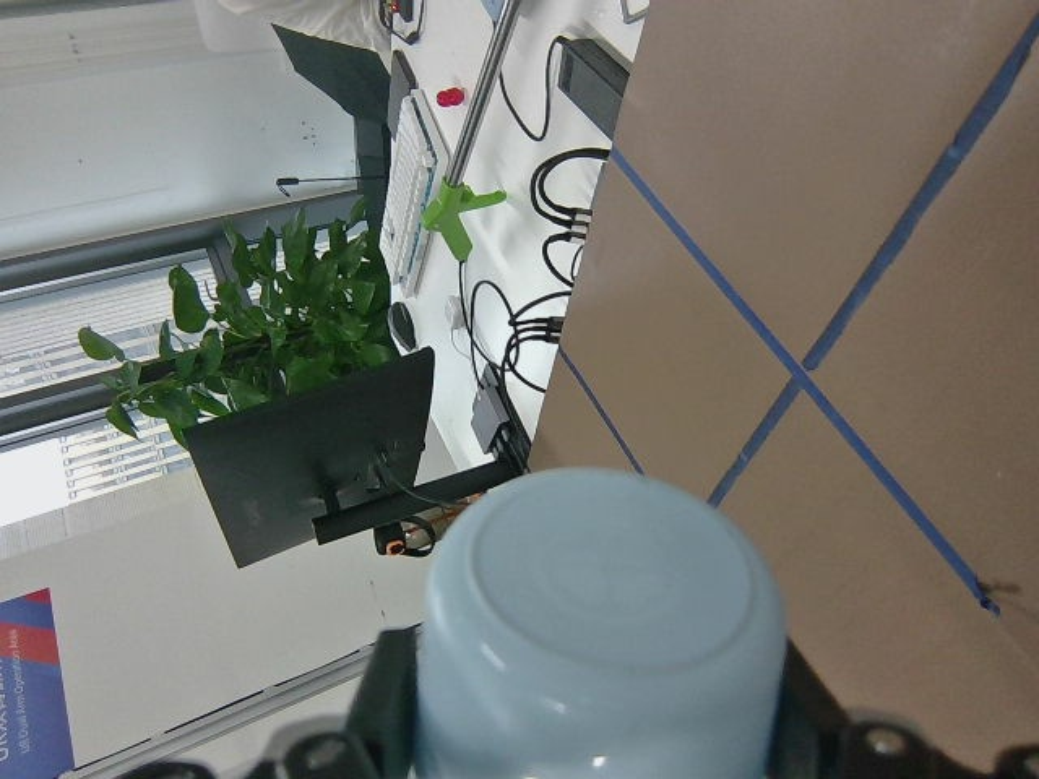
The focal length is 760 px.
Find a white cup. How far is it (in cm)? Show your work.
Position in the image: (604, 636)
Edge pixels: (426, 624), (783, 624)
Size in pixels = 783 - 426 = 357 px
True size ~ 5.6 cm
Depth = focal length * true size / size in pixels = 760 * 5.6 / 357 = 11.9 cm
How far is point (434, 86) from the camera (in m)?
1.07
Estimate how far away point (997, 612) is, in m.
0.39
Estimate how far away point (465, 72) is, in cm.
96.2
